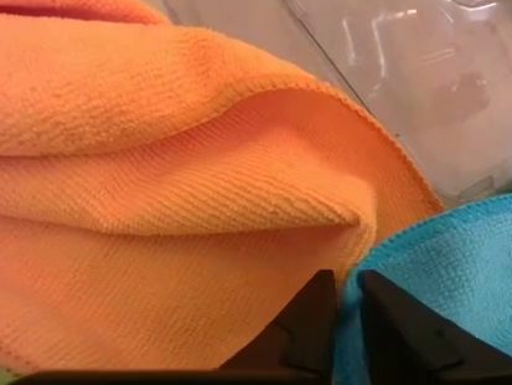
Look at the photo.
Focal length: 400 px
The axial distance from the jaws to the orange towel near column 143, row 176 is 1.9 cm.
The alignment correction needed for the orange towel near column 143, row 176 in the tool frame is 6.1 cm left and 2.5 cm up.
